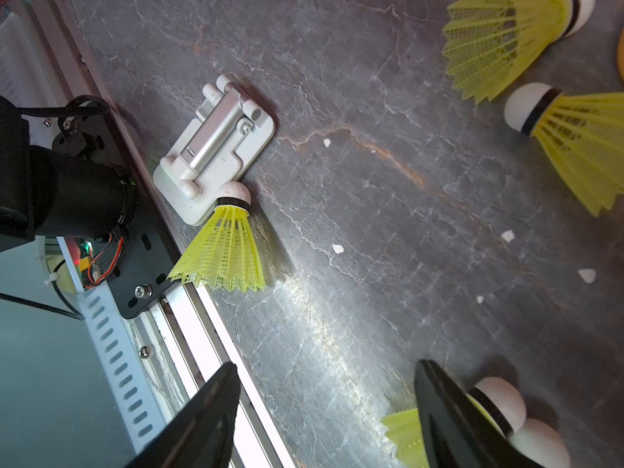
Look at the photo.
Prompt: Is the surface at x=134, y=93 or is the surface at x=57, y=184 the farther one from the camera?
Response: The surface at x=134, y=93.

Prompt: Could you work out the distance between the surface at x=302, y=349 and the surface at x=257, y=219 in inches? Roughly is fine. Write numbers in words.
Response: Four inches.

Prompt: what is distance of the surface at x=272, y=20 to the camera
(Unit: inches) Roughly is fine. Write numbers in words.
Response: Nine inches.

